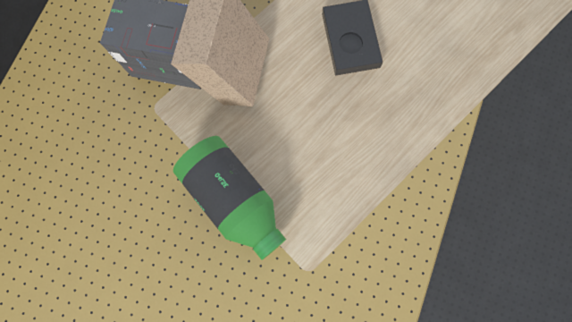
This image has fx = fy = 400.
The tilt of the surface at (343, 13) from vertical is 90 degrees.
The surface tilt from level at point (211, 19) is 21 degrees.
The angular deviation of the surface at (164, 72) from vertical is 0 degrees.
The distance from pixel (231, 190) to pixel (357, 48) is 21.0 centimetres.
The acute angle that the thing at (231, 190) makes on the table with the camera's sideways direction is 50 degrees.
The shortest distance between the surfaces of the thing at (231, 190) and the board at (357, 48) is 14.1 centimetres.
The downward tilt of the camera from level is 77 degrees.
